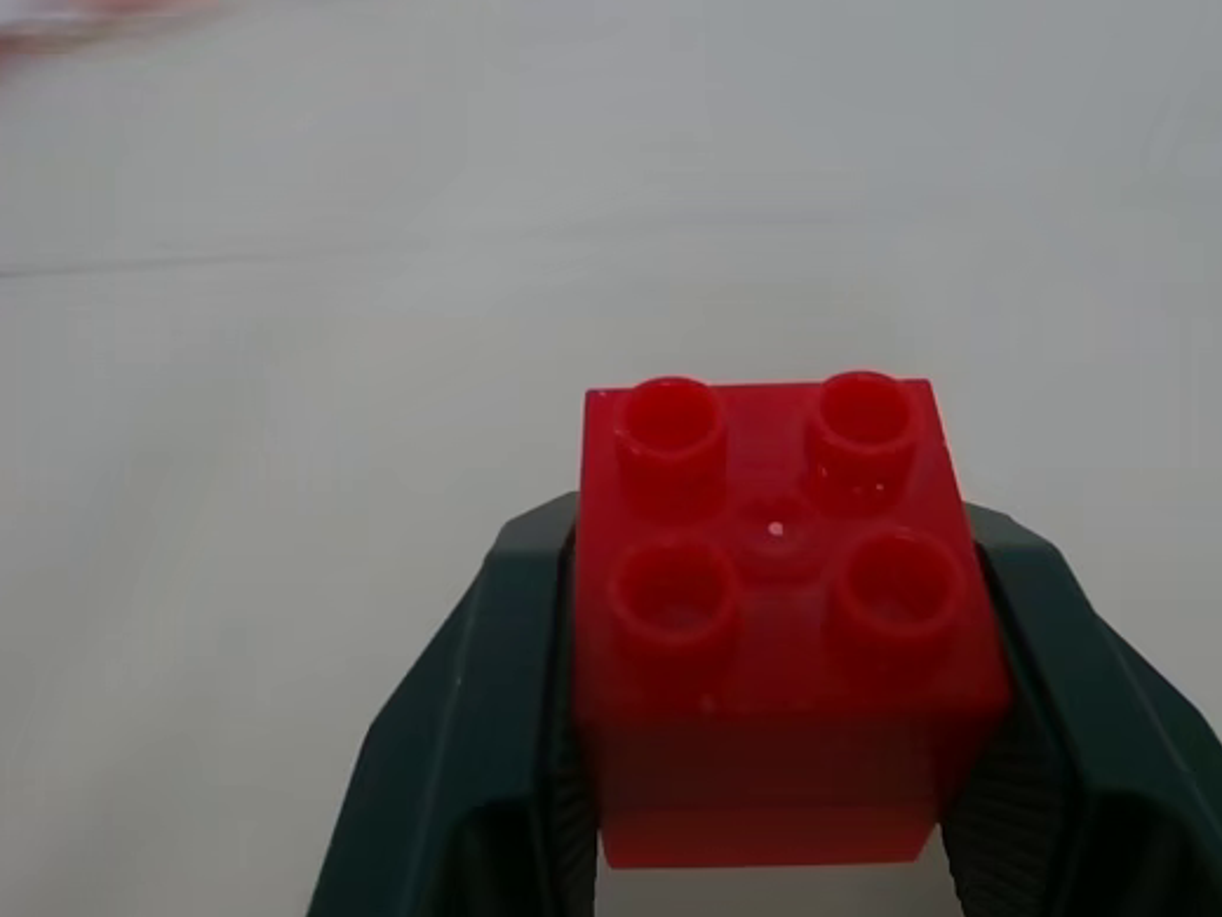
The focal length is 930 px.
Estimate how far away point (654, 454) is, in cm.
7.2
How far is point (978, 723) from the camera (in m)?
0.064
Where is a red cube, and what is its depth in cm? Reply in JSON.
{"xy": [793, 678], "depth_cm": 6.4}
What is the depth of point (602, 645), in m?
0.066
